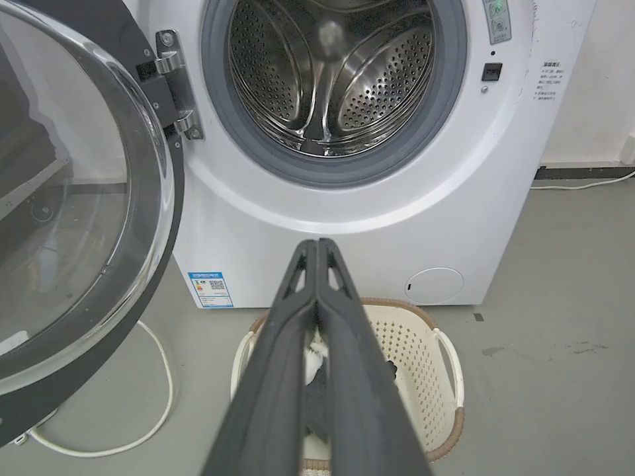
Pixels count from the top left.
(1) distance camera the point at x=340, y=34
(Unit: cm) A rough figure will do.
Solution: 70 cm
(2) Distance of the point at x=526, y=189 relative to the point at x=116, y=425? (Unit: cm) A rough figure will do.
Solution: 79 cm
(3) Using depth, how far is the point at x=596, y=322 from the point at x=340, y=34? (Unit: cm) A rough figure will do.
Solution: 83 cm
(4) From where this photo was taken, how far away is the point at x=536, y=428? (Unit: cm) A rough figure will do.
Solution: 51 cm
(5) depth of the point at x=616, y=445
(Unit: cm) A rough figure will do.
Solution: 48 cm
